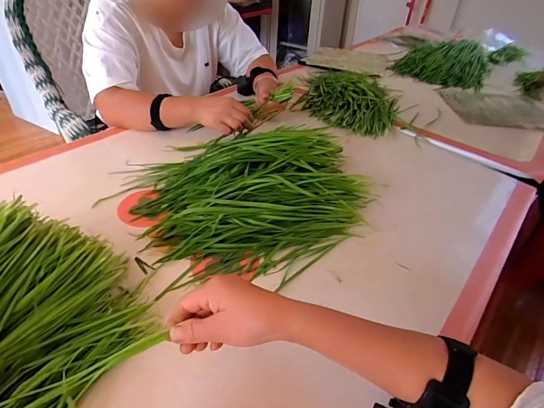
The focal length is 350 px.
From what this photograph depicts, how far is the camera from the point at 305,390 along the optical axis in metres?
0.368

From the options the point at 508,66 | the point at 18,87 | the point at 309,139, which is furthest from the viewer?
the point at 18,87

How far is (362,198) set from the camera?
2.020 ft

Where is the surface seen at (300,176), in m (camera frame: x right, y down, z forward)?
(0.047, -0.046, 0.580)

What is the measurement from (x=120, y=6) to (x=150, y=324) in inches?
28.89

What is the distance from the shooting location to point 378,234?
0.551 meters

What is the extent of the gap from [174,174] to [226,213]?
0.181 metres

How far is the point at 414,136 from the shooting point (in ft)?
2.619

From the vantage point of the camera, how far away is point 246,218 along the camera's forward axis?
52.0 centimetres

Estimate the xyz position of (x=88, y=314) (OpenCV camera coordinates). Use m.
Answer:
(-0.213, 0.127, 0.405)

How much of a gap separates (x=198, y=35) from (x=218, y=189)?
59.3 cm

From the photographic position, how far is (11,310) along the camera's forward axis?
1.161ft

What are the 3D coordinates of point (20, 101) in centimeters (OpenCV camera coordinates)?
(-158.6, -64.4, 221.0)

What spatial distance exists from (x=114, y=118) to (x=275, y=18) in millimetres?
2065

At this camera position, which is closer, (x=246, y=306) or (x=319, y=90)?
(x=246, y=306)

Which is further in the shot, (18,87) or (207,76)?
(18,87)

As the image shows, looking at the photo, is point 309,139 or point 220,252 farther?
point 309,139

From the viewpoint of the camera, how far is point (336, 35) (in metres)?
2.595

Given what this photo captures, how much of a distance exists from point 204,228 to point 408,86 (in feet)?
2.961

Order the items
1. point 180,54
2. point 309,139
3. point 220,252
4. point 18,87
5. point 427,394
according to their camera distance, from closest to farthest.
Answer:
point 427,394 → point 220,252 → point 309,139 → point 180,54 → point 18,87

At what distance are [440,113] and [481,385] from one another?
79.0 centimetres

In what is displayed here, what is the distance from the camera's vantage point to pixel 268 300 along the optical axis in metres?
0.321

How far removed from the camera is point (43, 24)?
3.878ft
